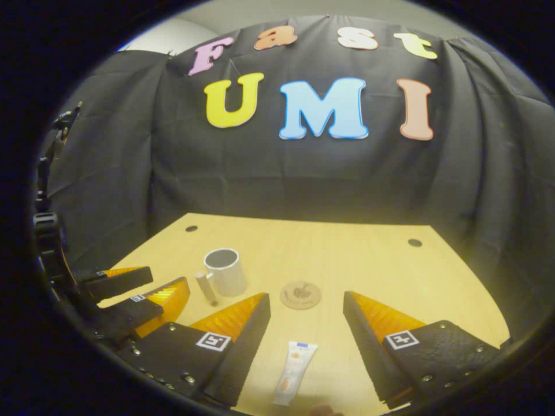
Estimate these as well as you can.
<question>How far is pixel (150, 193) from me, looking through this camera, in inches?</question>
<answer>Somewhere near 40.2 in.</answer>
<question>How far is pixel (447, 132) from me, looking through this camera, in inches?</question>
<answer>Somewhere near 18.5 in.</answer>
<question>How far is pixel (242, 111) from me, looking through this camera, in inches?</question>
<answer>Somewhere near 30.2 in.</answer>
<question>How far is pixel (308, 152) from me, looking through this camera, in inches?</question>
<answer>Somewhere near 28.7 in.</answer>
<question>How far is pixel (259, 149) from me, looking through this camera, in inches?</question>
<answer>Somewhere near 31.4 in.</answer>
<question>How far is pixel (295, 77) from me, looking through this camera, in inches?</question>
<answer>Somewhere near 25.3 in.</answer>
